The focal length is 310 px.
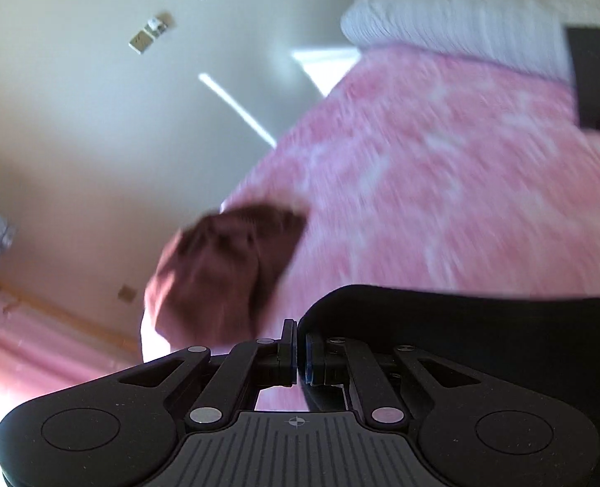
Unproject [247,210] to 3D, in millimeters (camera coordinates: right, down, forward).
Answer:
(-83, -52, 480)

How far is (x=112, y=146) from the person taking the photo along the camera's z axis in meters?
1.186

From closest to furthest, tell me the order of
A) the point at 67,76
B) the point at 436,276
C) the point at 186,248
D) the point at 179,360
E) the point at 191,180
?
the point at 179,360 < the point at 436,276 < the point at 186,248 < the point at 67,76 < the point at 191,180

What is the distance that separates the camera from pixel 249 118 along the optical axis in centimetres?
149.7

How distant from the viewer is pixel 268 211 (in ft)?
1.531

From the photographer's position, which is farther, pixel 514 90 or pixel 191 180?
pixel 191 180

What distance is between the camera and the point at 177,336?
41.9 cm

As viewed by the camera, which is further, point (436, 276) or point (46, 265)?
point (46, 265)

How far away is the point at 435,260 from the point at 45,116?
155.7 cm

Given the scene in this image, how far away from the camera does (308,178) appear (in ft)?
1.567

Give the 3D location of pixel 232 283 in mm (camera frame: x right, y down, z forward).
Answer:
(-95, 56, 422)

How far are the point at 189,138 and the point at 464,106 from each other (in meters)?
1.306

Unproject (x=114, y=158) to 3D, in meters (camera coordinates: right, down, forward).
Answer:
(-0.873, -0.407, 1.217)

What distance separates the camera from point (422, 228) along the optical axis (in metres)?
0.340

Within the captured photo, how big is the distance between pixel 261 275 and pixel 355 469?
0.394 metres

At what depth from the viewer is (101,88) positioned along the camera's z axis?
1.044 meters

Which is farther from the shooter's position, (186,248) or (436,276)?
(186,248)

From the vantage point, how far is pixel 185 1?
105.4cm

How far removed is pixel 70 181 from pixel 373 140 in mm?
1377

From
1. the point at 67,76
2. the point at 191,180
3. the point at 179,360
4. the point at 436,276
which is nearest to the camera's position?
the point at 179,360

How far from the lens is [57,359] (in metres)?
0.767

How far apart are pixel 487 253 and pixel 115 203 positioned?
1.516 metres

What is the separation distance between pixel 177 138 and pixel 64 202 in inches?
25.76
